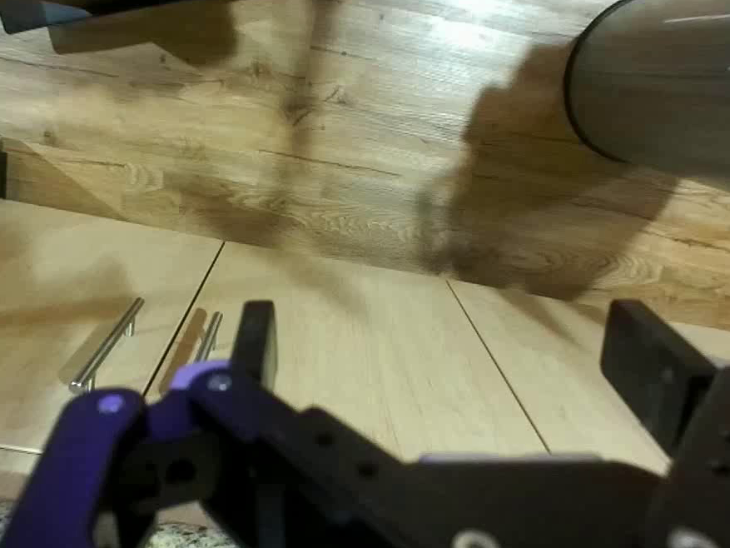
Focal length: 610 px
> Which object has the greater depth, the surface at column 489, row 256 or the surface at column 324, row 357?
The surface at column 489, row 256.
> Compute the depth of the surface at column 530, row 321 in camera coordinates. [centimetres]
76.7 cm.
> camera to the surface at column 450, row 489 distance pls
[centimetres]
8.7 cm.
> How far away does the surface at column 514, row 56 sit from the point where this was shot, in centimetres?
74.5 cm.
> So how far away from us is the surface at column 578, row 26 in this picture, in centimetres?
73.7 cm.
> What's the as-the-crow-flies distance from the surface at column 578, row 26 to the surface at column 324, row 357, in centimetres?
50.2 cm.
